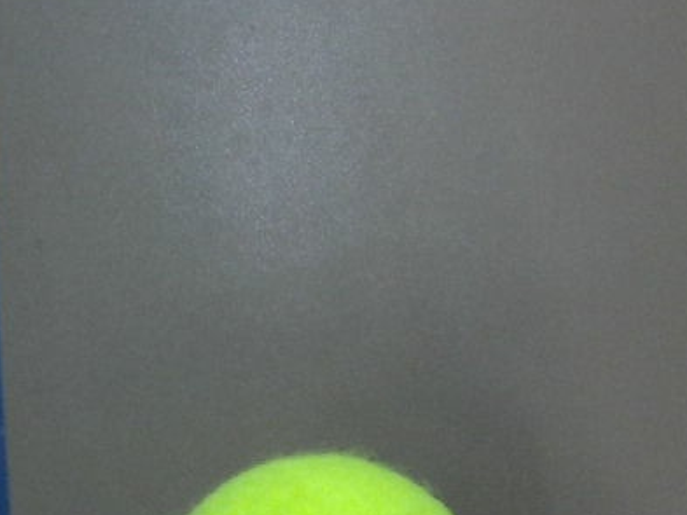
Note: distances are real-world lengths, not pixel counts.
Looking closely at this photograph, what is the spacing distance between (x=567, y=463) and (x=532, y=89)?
0.10 meters

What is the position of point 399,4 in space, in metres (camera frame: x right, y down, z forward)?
(0.017, -0.075, 0.238)

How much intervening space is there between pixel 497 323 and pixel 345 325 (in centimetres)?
3.9

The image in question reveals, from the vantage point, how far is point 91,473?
7.61 inches

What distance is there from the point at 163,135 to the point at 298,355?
2.80 inches

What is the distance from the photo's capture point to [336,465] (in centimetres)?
15.5

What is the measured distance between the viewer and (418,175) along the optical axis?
0.22 m

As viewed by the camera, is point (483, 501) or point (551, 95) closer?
point (483, 501)

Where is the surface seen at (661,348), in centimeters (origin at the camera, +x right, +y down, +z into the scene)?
(8.1, 2.3, 21.8)

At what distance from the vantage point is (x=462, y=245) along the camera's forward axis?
8.64 inches

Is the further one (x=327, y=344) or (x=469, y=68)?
(x=469, y=68)

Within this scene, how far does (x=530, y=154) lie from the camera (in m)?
0.23

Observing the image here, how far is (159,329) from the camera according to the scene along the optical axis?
0.671 feet

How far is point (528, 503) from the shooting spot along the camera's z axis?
20.3 centimetres

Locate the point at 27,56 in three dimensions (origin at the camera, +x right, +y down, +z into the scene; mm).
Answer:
(-90, -57, 220)

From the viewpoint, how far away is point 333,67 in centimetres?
23.0

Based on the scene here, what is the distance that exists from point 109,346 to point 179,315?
0.02 m

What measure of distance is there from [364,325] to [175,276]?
0.166ft

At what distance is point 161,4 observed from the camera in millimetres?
229

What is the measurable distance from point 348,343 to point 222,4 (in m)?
0.11

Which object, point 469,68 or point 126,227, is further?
point 469,68
